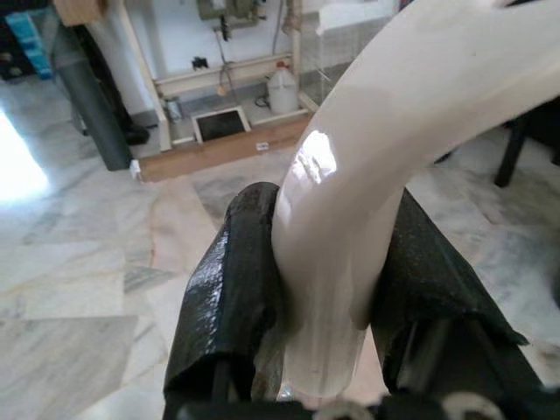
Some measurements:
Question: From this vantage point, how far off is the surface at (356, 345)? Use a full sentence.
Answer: The surface at (356, 345) lies at roughly 3.3 inches from the camera.

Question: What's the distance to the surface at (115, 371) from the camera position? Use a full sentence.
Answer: From where the picture was taken, the surface at (115, 371) is about 34.5 inches away.

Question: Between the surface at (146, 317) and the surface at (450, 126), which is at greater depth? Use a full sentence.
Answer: Measured from the camera, the farther of the surface at (146, 317) and the surface at (450, 126) is the surface at (146, 317).

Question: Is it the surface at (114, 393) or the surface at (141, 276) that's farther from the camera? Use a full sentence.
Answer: Measured from the camera, the farther of the surface at (114, 393) and the surface at (141, 276) is the surface at (141, 276).

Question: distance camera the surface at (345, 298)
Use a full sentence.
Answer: The distance from the camera to the surface at (345, 298) is 2.7 inches.

